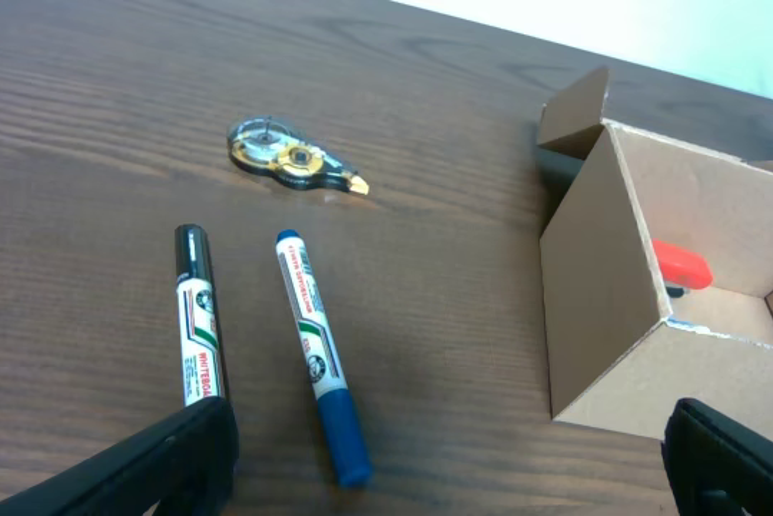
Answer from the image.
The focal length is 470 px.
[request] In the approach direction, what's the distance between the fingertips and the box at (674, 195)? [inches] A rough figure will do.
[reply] Approx. 8 in.
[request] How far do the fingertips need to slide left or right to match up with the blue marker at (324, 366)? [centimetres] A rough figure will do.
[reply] Left by 6 cm.
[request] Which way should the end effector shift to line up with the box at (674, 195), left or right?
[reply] Right.
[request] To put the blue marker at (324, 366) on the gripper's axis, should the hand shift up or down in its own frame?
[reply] Down.
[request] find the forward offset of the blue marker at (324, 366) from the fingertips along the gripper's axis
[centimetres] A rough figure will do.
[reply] Approx. 10 cm.
